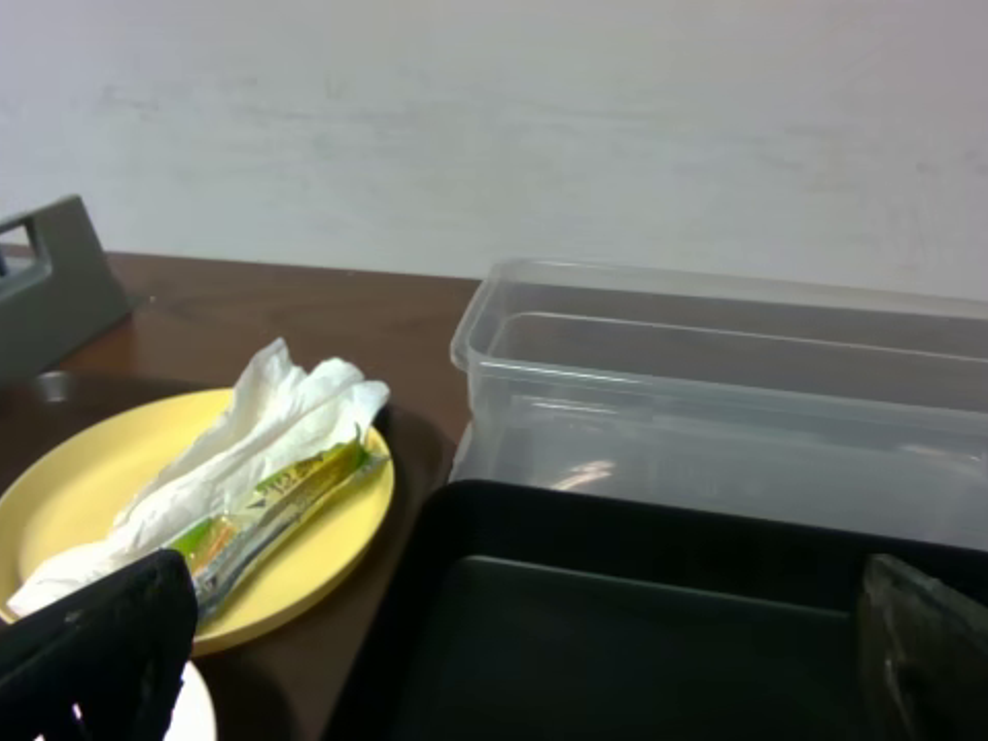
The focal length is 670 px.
From the fingertips, how far forward (along the gripper axis) is the plate near (64, 497)? Roughly is fine.
8 inches
Is the plate near (64, 497) located at the right of the gripper, in this picture? (yes/no)
No
